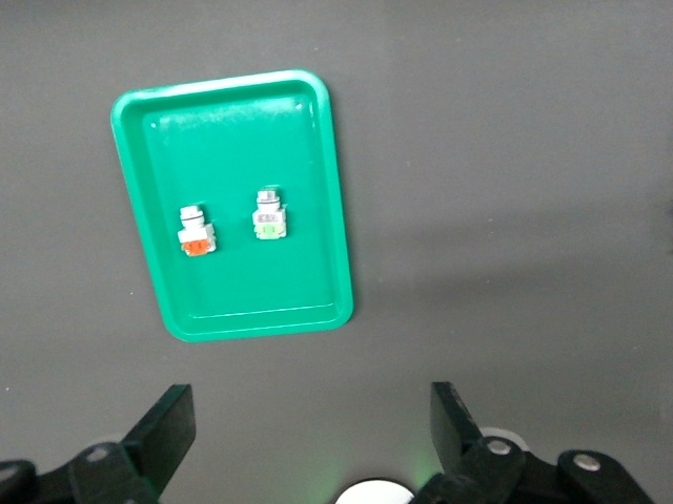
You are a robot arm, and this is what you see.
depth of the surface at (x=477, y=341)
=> 58.9cm
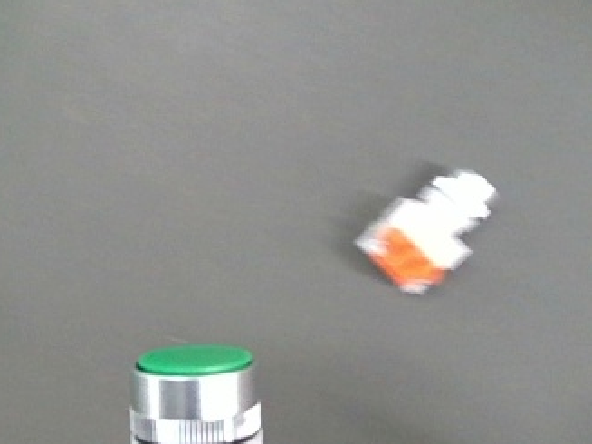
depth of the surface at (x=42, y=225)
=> 37.7cm
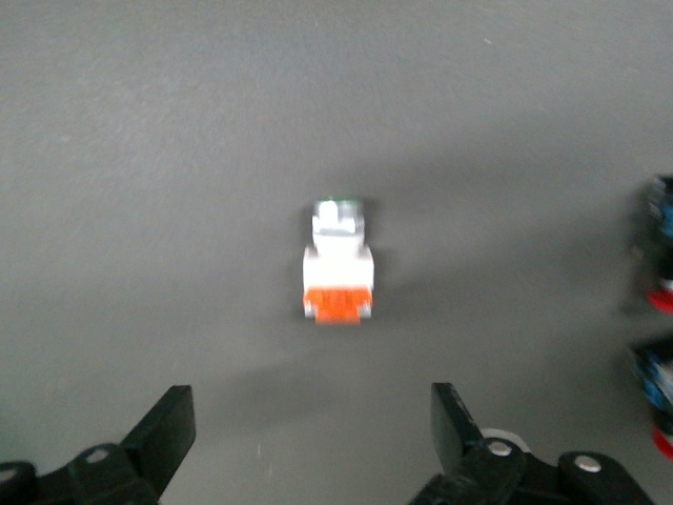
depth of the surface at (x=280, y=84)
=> 21.4cm
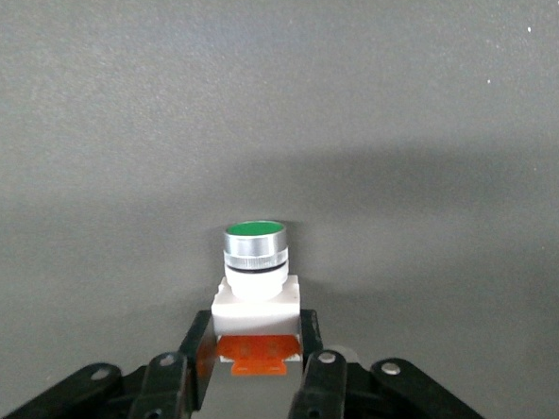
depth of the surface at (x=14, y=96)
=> 16.3cm
